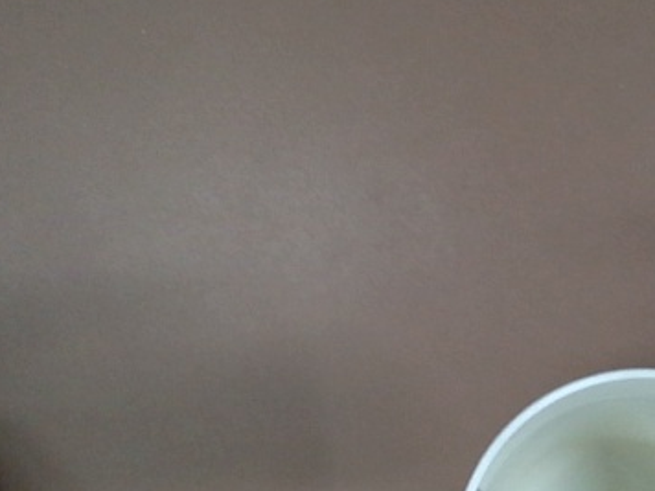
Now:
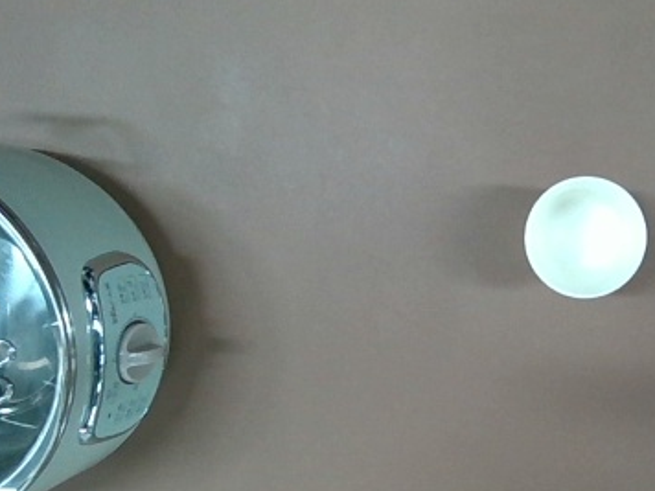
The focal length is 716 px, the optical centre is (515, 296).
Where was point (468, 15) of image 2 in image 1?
[279, 113]
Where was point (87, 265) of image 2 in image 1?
out of view
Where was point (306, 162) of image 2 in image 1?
[107, 335]
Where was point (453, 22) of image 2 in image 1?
[262, 126]
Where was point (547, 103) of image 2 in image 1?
[402, 211]
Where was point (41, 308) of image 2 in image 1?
out of view
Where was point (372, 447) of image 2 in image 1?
out of view
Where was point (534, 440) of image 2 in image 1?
out of view
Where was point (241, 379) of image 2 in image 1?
out of view
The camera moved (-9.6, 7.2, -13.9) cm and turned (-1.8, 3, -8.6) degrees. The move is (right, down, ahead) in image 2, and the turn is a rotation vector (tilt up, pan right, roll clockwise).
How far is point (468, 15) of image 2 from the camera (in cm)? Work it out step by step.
Match in image 1: (279, 113)
Lens distortion: small
With the camera's turn undone = (279, 113) rotated by (1.8, -3, 8.6) degrees = (267, 48)
Parallax in x = 267 - 468 = -201 px
Pixels from centre = 267 - 515 = -248 px
Depth = (focal length * move right - pixels from centre * move ahead) / parallax = (716 * (-9.6) - (-248) * (-13.9)) / (-201) = (-6873.6 - 3447.2) / (-201) = -10320.8 / (-201) = 51.3 cm
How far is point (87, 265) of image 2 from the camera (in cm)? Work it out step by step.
Match in image 1: out of view, so can't triangulate
Depth ~ 43.3 cm
